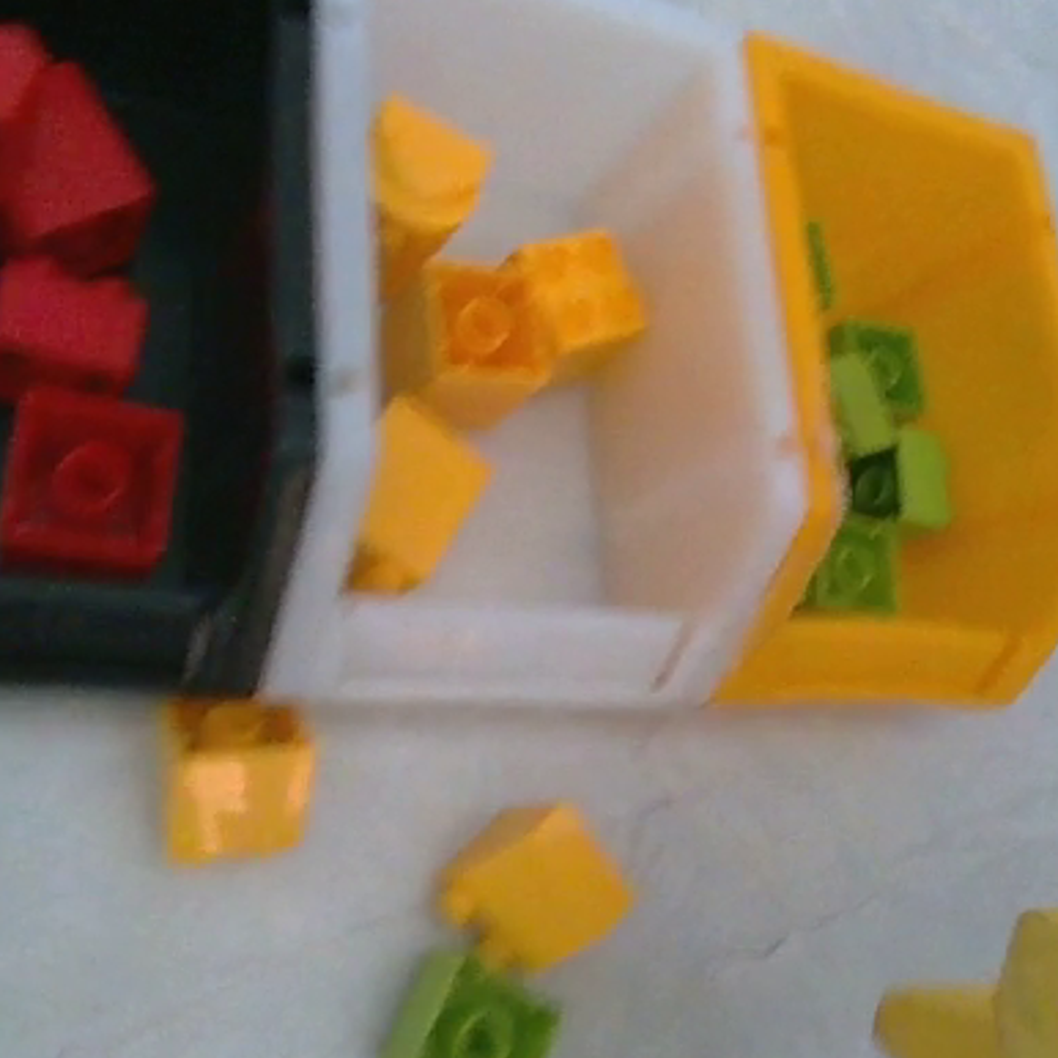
Where the green brick at pixel (859, 412) is the reference, is the yellow lego at pixel (538, 889) right or left of it in the photo?
Answer: left
Which side of the image should the orange bin at pixel (922, 193) move toward to become horizontally centred?
Answer: left
The orange bin at pixel (922, 193) remains still. In the picture, must the green lego at pixel (470, 1040) travel down or up to get to it?
Answer: up
The orange bin at pixel (922, 193) is the target. Which way does the green lego at pixel (470, 1040) have to move in the image to reach it, right or left?
Answer: right
Using the yellow lego at pixel (538, 889) as the origin, is the orange bin at pixel (922, 193) up or down along the image's vertical axis?
Answer: up
Which direction on screen, down or up, brings the yellow lego at pixel (538, 889) to the green brick at pixel (859, 412)?
Answer: up
